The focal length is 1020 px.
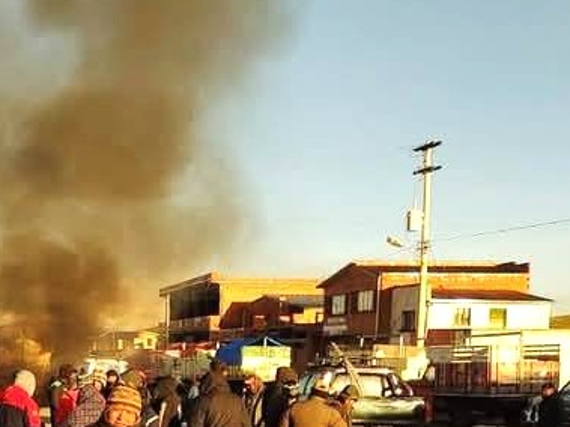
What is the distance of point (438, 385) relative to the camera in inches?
1168

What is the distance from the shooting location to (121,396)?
17.1 ft

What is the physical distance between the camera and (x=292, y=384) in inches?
452

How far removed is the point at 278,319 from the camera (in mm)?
64863

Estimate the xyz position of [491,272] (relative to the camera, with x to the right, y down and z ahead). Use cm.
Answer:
(1112, 332, 5738)

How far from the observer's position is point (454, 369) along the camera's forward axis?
2935cm

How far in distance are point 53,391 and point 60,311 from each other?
25.3 feet

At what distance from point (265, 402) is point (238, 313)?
59.6m

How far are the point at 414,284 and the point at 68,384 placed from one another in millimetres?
39899

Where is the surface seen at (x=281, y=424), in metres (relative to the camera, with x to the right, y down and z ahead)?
(-0.02, 2.09, 10.01)

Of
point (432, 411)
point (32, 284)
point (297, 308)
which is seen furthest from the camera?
point (297, 308)

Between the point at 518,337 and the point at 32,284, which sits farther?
the point at 518,337

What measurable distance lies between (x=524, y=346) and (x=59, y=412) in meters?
23.0

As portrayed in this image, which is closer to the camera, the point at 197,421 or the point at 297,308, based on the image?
the point at 197,421

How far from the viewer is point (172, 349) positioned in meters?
51.1

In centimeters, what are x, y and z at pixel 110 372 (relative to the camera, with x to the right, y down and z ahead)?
(-250, 229, 1442)

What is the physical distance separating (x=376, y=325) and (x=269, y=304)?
52.7 ft

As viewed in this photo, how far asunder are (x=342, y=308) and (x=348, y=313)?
1155 mm

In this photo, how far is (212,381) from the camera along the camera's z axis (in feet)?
32.8

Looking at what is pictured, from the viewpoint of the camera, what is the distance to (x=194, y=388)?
1730 centimetres

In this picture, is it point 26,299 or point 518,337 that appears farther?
point 518,337

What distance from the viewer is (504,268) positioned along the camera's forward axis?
191 feet

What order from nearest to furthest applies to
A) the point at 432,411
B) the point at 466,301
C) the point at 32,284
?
the point at 32,284 → the point at 432,411 → the point at 466,301
